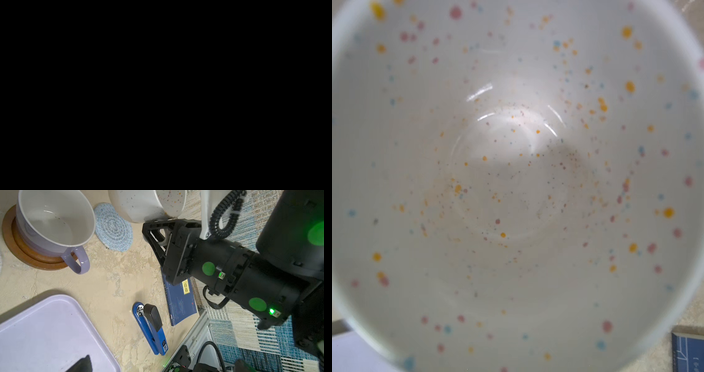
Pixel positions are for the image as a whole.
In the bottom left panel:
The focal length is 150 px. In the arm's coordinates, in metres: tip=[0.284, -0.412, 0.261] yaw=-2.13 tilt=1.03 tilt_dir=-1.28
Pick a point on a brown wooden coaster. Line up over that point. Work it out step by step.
Brown wooden coaster: pixel (28, 256)
Going straight down, the gripper lands at: (60, 339)
Gap right in the picture ≈ -0.060 m
Gap up in the picture ≈ 0.119 m
Picture right, in the arm's axes = (cos(yaw), sin(yaw)) = (cos(-2.13), sin(-2.13)) = (-0.531, -0.848)
Picture up, in the arm's axes = (-sin(yaw), cos(yaw)) = (0.848, -0.531)
Move = gap right × picture right + gap up × picture up = -0.060 × (-0.531, -0.848) + 0.119 × (0.848, -0.531) = (0.133, -0.012) m
New position = tip + move = (0.284, -0.412) + (0.133, -0.012) = (0.417, -0.424) m
Length of the move = √(0.133² + (-0.012)²) = 0.134 m
Lined up to begin with (within 0.02 m)? 0.134 ≥ 0.02, so no
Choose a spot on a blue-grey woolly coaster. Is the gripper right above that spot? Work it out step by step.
Blue-grey woolly coaster: pixel (112, 227)
Going straight down, the gripper lands at: (60, 339)
Gap right in the picture ≈ 0.071 m
Gap up in the picture ≈ 0.230 m
Picture right, in the arm's axes = (cos(yaw), sin(yaw)) = (cos(-2.13), sin(-2.13)) = (-0.531, -0.848)
Picture up, in the arm's axes = (-sin(yaw), cos(yaw)) = (0.848, -0.531)
Move = gap right × picture right + gap up × picture up = 0.071 × (-0.531, -0.848) + 0.230 × (0.848, -0.531) = (0.157, -0.182) m
New position = tip + move = (0.284, -0.412) + (0.157, -0.182) = (0.441, -0.594) m
Length of the move = √(0.157² + (-0.182)²) = 0.240 m
Lined up (within 0.02 m)? 0.240 ≥ 0.02, so no
